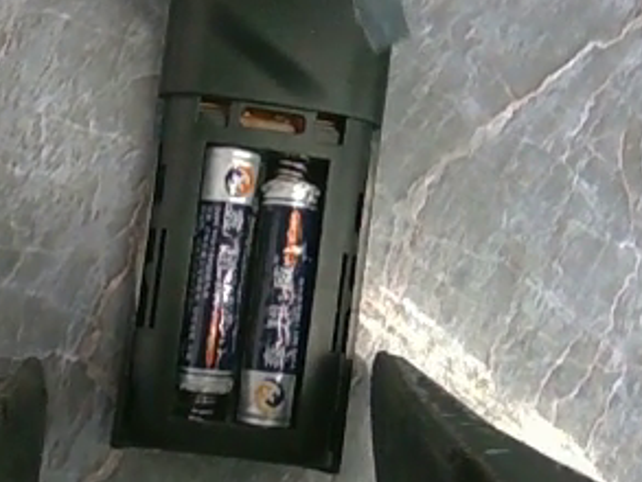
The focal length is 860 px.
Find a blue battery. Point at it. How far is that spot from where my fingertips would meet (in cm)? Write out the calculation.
Where the fingertips would meet: pixel (205, 386), depth ~ 14.9 cm
Blue battery: pixel (290, 217), depth ~ 14.6 cm
Forward = object depth - fingertip depth = 14.6 - 14.9 = -0.3 cm
Right of the fingertips ~ 1.4 cm
Down from the fingertips ~ -2.9 cm
Total distance = sqrt(forward**2 + right**2 + down**2) = sqrt((-0.3)**2 + 1.4**2 + (-2.9)**2) = 3.2 cm
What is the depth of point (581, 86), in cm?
16.4
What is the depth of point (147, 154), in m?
0.16
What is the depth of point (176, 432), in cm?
14.1
